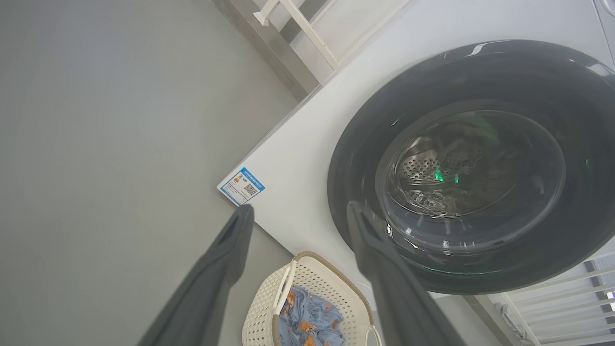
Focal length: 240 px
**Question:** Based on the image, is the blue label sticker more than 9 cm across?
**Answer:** no

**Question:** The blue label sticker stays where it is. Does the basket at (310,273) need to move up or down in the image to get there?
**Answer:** up

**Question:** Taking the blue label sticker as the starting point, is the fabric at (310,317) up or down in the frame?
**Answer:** down

